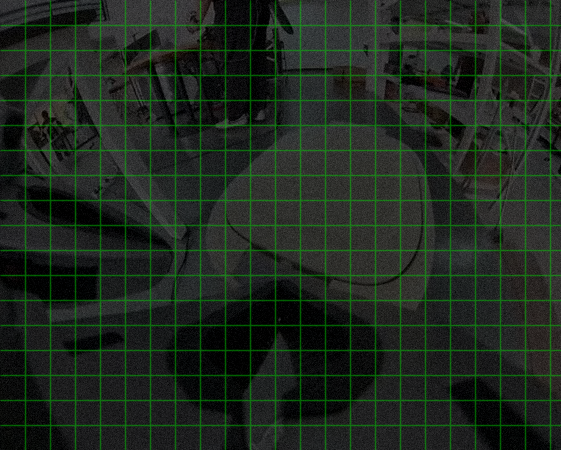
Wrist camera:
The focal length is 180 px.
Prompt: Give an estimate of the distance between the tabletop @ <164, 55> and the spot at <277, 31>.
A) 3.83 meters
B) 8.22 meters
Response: A

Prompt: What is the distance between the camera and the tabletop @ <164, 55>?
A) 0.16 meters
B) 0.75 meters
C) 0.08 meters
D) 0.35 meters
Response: B

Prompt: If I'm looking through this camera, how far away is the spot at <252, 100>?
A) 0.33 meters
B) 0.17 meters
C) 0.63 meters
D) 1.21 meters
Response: D

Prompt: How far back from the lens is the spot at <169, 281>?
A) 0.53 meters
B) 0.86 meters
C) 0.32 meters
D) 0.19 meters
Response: A

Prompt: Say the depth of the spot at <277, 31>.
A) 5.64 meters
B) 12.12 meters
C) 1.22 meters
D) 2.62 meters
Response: D

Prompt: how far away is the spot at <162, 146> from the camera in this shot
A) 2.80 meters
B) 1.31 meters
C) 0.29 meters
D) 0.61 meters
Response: B

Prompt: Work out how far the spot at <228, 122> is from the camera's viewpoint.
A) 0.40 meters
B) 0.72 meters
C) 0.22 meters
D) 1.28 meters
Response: D

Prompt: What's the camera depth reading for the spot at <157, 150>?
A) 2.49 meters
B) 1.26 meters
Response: B

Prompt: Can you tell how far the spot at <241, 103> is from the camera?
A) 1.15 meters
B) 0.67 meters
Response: A

